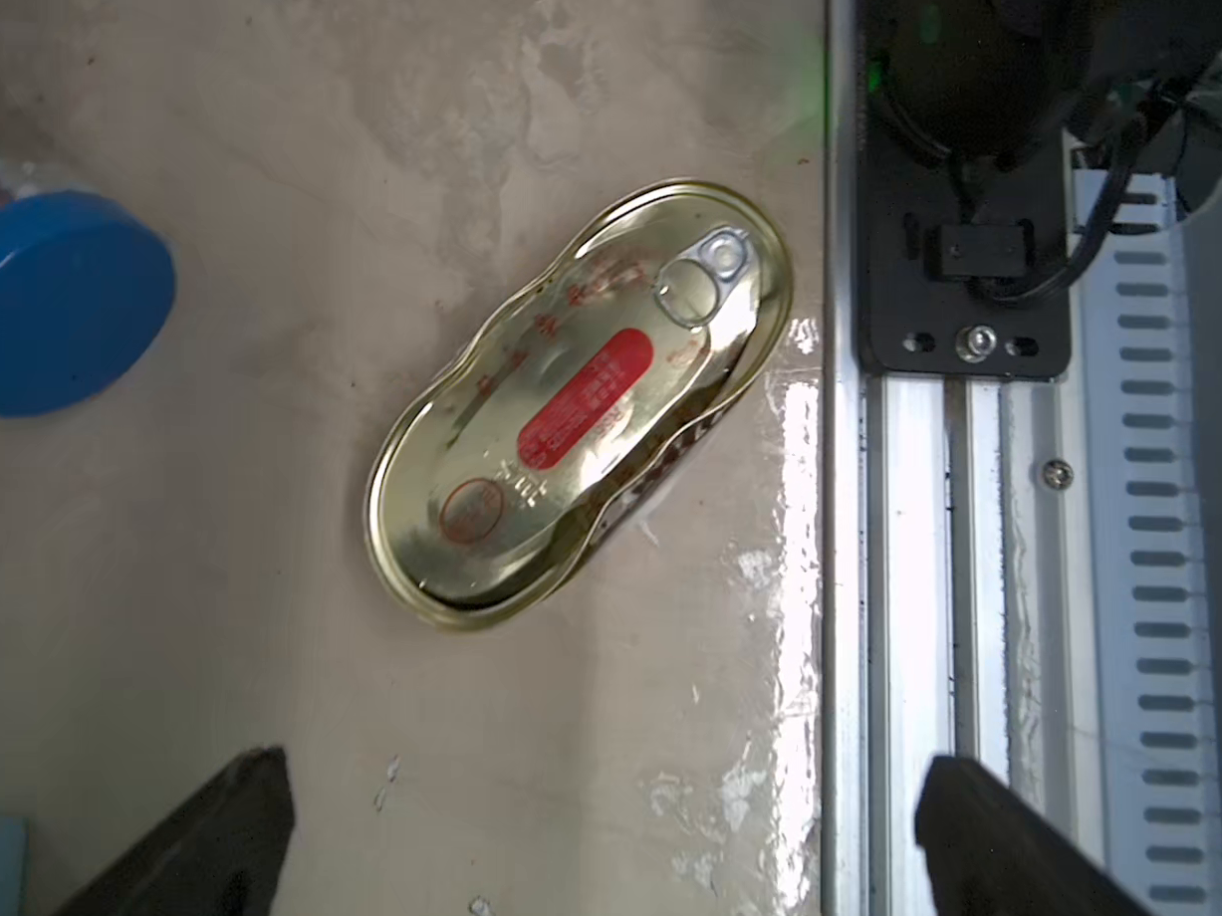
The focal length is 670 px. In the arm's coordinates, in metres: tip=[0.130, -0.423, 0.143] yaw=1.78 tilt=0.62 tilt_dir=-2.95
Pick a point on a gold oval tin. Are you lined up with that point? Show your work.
Gold oval tin: pixel (618, 354)
Where the gripper would land, going straight down: (615, 636)
Error right in the picture ~ 0.002 m
Error up in the picture ~ 0.079 m
Picture right, in the arm's axes = (cos(yaw), sin(yaw)) = (cos(1.78), sin(1.78)) = (-0.208, 0.978)
Picture up, in the arm's axes = (-sin(yaw), cos(yaw)) = (-0.978, -0.208)
Move = error right * picture right + error up * picture up = 0.002 * (-0.208, 0.978) + 0.079 * (-0.978, -0.208) = (-0.078, -0.014) m
Goal = tip + move = (0.130, -0.423) + (-0.078, -0.014) = (0.052, -0.437) m
Distance to move = sqrt((-0.078)**2 + (-0.014)**2) = 0.079 m
Lined up (within 0.02 m)? 0.079 >= 0.02, so no
